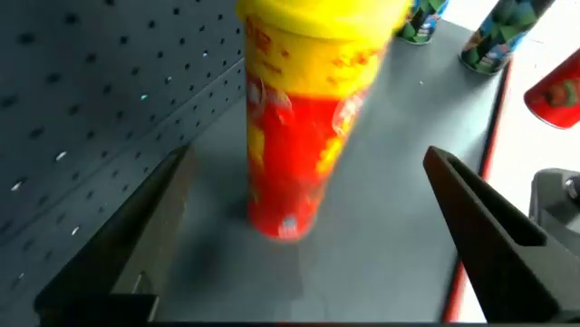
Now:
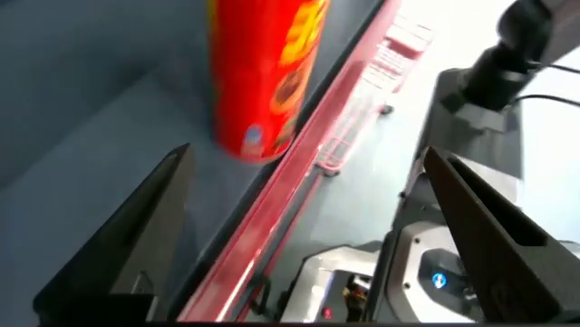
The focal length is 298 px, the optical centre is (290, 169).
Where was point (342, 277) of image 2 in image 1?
out of view
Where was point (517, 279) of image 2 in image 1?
on the gripper
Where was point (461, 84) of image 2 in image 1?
[569, 190]
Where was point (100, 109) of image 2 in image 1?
[258, 286]
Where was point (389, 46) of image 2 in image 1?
hidden
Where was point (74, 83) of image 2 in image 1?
[231, 255]
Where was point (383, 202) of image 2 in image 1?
hidden
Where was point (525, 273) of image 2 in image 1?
on the gripper
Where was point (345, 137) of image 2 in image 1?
hidden
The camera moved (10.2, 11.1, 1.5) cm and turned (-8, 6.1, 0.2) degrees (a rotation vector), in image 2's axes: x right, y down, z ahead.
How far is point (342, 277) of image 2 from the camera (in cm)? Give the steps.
Match in image 1: out of view, so can't triangulate
Depth by eye ≈ 99.3 cm
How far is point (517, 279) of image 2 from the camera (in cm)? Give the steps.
Match in image 1: it moves with the camera, so can't triangulate
Depth by eye ≈ 7.6 cm
